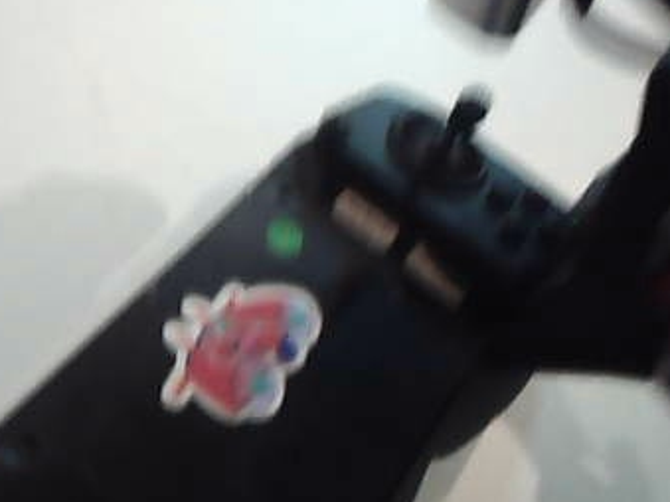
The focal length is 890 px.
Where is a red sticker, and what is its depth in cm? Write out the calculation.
Location: (244, 348)
Opposite edges: (168, 351), (306, 356)
Size in the image = √((306 - 168)² + (356 - 351)²) = 138 px
Actual size ≈ 3.5 cm
Depth = focal length × actual size / size in the image = 890 × 3.5 / 138 = 22.6 cm
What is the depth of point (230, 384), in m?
0.213
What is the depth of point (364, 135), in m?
0.255
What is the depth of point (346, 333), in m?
0.233
